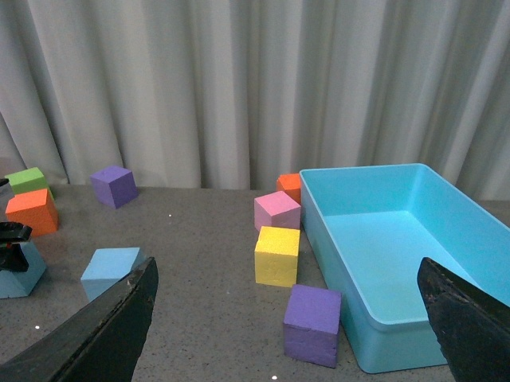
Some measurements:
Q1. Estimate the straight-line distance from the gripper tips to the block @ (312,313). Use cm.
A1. 27.3 cm

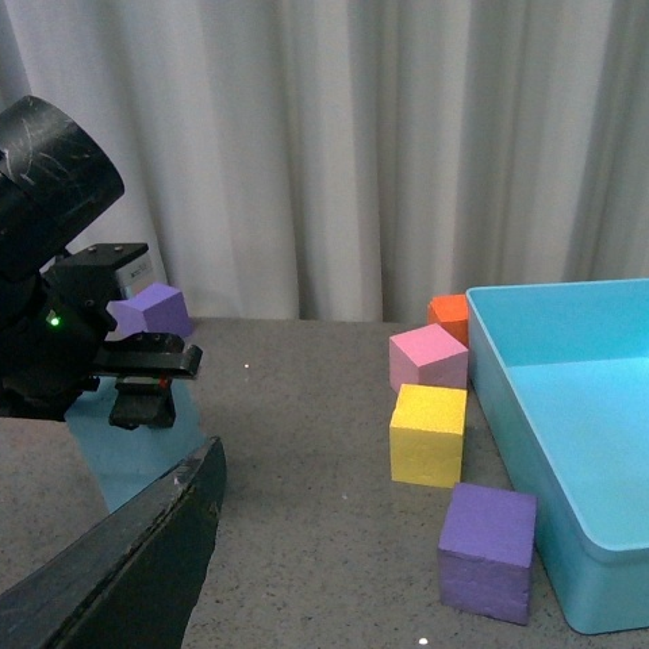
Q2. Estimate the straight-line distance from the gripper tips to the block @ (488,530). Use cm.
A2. 27.3 cm

